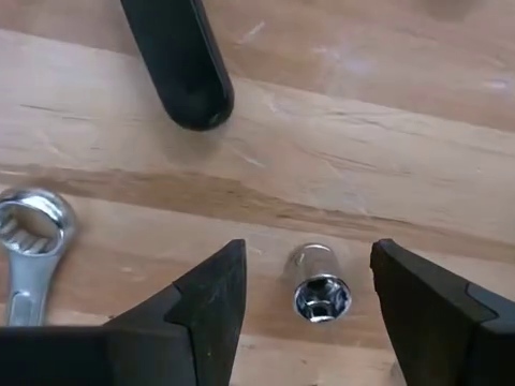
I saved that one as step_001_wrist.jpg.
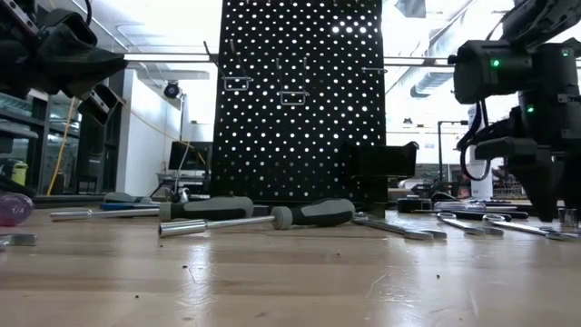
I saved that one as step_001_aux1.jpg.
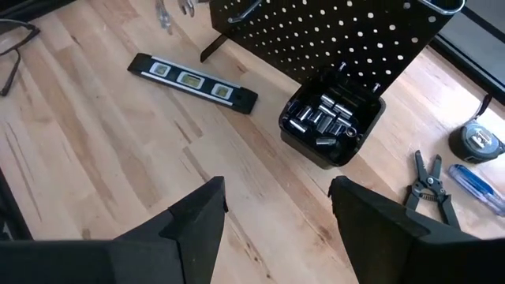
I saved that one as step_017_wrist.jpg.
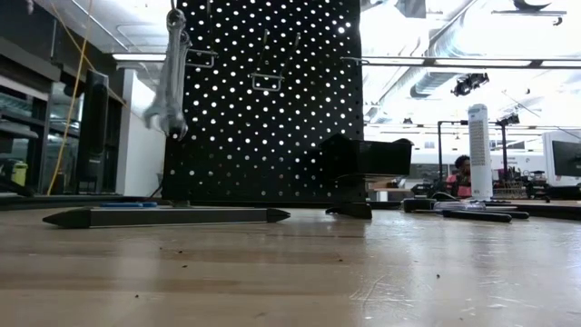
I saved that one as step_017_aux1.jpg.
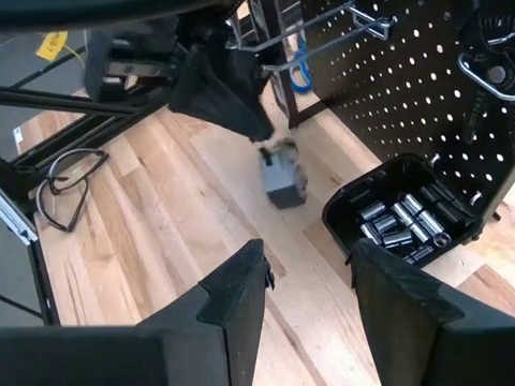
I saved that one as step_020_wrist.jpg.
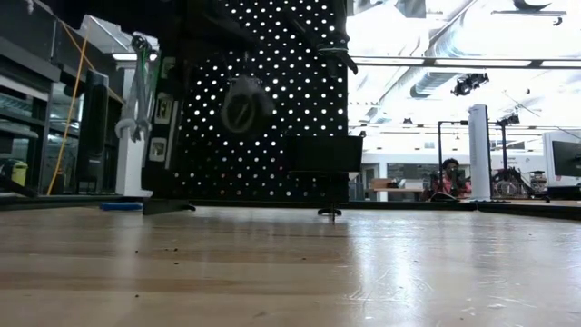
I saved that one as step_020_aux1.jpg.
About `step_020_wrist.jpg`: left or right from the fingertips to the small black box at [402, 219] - right
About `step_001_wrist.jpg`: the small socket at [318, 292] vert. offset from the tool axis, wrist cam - 0.9 cm down
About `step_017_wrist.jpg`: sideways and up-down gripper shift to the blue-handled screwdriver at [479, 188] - 32.4 cm right, 14.4 cm down
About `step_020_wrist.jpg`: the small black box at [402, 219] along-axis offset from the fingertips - 21.9 cm
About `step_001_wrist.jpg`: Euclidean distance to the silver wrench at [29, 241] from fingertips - 9.0 cm
